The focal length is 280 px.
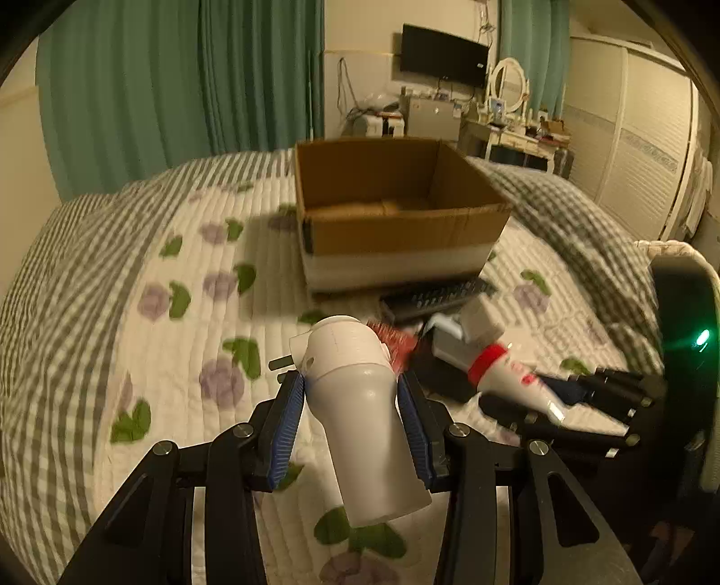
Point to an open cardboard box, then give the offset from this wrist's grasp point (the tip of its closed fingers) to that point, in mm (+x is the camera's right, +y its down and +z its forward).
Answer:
[396,216], offset (38, -108, 82)

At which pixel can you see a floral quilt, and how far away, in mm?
(180,315), 229 mm

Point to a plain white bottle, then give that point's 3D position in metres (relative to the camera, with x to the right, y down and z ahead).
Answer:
[360,405], at (0.004, 0.035, 0.096)

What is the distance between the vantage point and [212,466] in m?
0.06

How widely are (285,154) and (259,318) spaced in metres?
0.44

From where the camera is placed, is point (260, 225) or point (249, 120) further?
point (249, 120)

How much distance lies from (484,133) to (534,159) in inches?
27.04

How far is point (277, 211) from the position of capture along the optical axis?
0.38 m

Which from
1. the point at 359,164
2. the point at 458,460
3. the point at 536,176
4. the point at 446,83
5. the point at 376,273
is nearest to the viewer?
the point at 458,460

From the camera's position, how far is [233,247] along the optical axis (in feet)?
1.04

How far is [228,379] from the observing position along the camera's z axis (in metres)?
0.21

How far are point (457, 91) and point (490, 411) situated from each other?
2.37 m

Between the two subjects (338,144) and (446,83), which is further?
(446,83)

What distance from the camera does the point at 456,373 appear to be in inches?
8.08

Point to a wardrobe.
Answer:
(639, 135)

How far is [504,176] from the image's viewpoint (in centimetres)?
45.9

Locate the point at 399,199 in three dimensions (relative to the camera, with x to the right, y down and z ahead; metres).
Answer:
(0.078, -0.168, 0.403)

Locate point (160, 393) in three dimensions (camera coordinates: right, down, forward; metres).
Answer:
(-0.147, 0.066, 0.173)

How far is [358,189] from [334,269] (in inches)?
7.52

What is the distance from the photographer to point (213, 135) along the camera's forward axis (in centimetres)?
160.6

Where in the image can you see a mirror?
(509, 86)

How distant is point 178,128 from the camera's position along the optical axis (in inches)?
44.82
